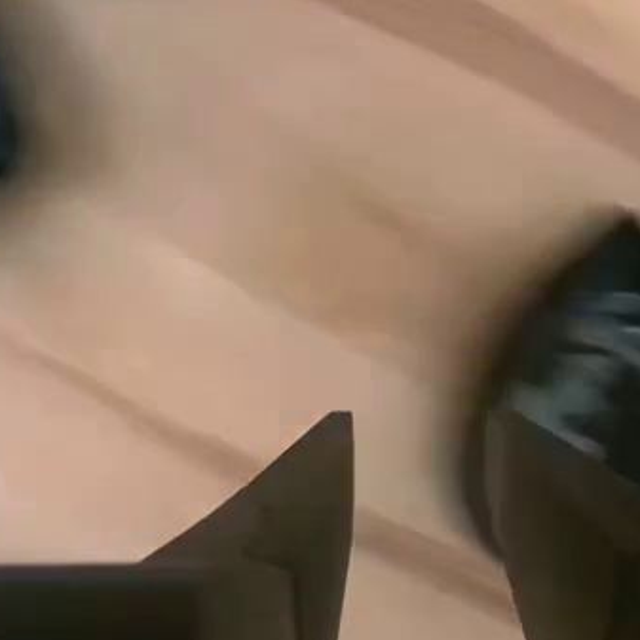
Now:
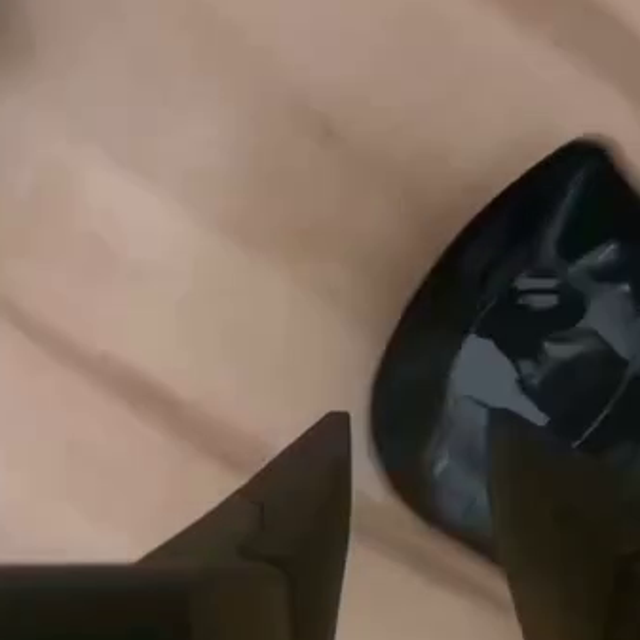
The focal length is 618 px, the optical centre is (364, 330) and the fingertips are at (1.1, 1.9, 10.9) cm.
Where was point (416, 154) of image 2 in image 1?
[453, 218]
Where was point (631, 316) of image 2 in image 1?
out of view
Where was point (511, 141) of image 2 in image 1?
[540, 202]
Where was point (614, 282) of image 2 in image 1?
out of view
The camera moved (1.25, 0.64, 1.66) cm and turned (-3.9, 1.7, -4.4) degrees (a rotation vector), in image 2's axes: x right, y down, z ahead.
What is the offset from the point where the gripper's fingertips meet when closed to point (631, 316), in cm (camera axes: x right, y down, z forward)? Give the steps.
In image 1: out of view, so can't triangulate
Estimated depth ≈ 13.4 cm
Right of the camera = (x - centre x) × depth / focal length = (631 - 364) × 13.4 / 618 = 5.8 cm
Down from the camera = (y - centre y) × depth / focal length = (316 - 330) × 13.4 / 618 = -0.3 cm
Offset = (right, down, depth) - fingertips = (5.8, -0.3, 13.4) - (1.1, 1.9, 10.9) = (4.7, -2.2, 2.5) cm
If I closed now, would that point be between the fingertips? no
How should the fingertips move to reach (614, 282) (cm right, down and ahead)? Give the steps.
In image 1: out of view, so can't triangulate
Estimated depth ≈ 13.2 cm
Right of the camera = (x - centre x) × depth / focal length = (614 - 364) × 13.2 / 618 = 5.3 cm
Down from the camera = (y - centre y) × depth / focal length = (282 - 330) × 13.2 / 618 = -1.0 cm
Offset = (right, down, depth) - fingertips = (5.3, -1.0, 13.2) - (1.1, 1.9, 10.9) = (4.2, -2.9, 2.3) cm
If I closed now, would that point be between the fingertips? no
